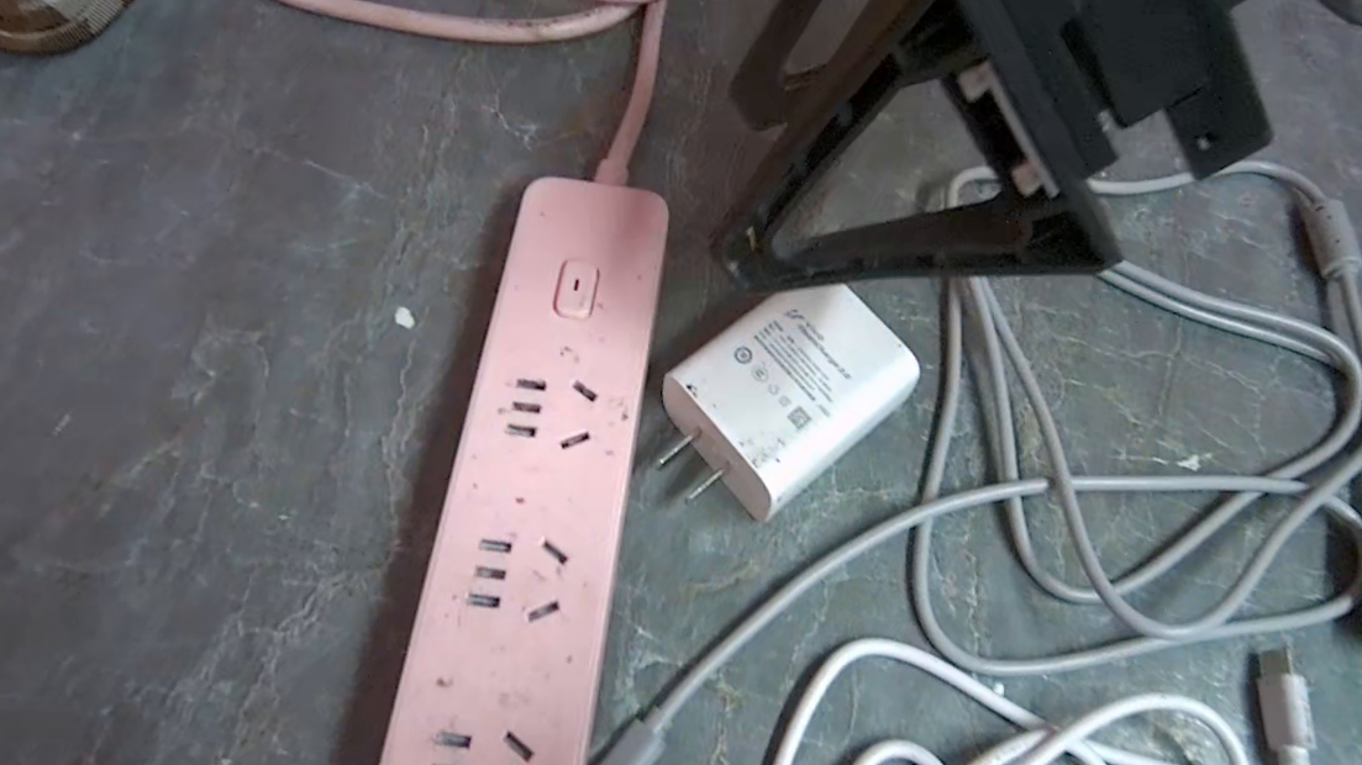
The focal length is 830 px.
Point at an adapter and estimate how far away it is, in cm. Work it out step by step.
Pixel: (794, 384)
Edge pixels: (703, 458), (873, 313)
Apparent size = √((873 − 703)² + (458 − 313)²) = 223 px
True size ≈ 6.3 cm
Distance = focal length × true size / apparent size = 830 × 6.3 / 223 = 23.4 cm
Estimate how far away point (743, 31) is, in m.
0.32
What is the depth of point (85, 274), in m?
0.26
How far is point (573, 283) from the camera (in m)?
0.24
